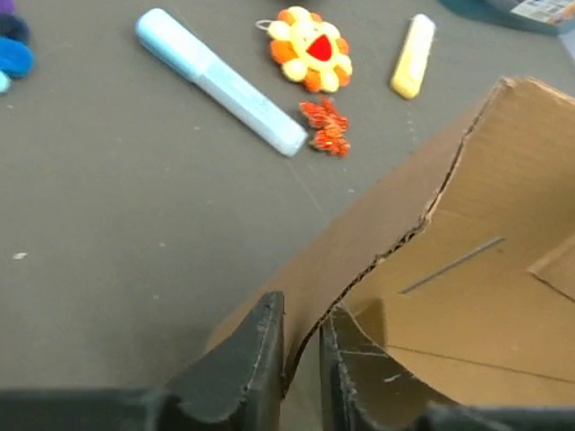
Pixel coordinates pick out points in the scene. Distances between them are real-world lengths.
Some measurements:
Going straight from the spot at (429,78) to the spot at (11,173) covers 356mm.
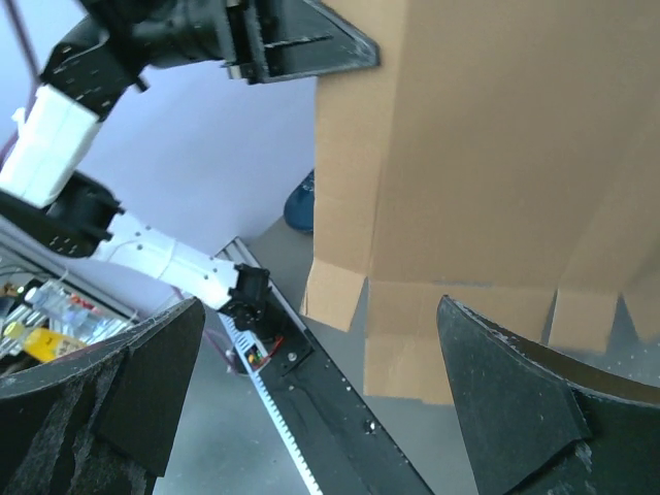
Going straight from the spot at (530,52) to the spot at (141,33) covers 280mm.
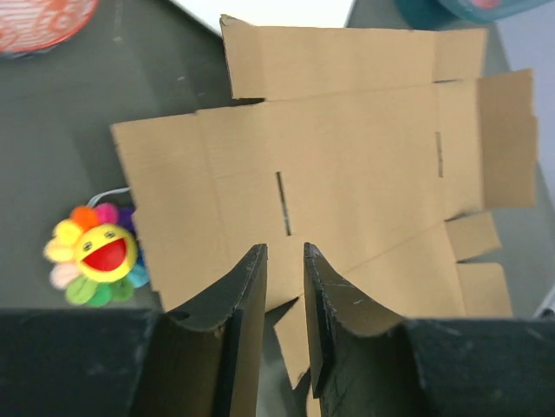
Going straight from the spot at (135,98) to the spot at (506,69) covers 624mm.
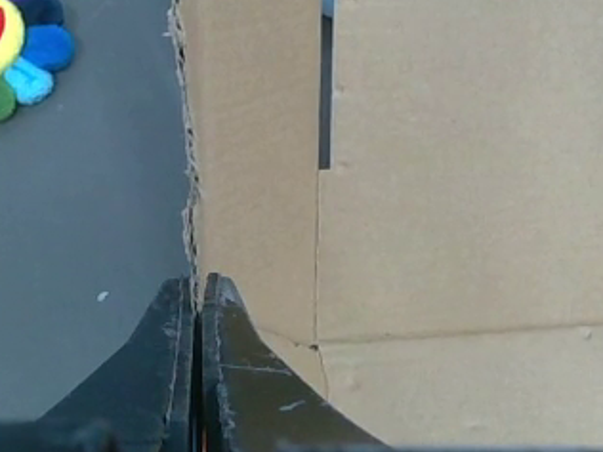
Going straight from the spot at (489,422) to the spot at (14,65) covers 207mm.
